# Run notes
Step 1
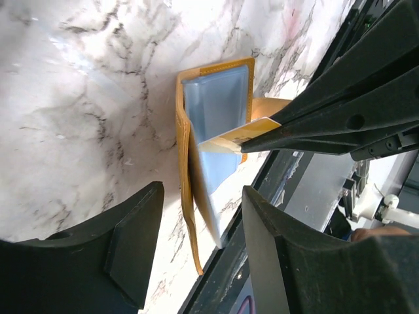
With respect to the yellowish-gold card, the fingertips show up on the left side of the frame.
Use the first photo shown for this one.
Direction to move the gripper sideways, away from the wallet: left.
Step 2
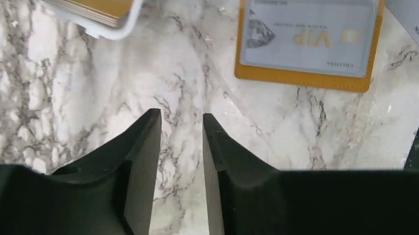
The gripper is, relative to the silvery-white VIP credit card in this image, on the left.
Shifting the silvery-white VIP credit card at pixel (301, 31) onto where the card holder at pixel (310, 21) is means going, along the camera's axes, 0.3 inches to the right, 0.3 inches up and 0.1 inches back.
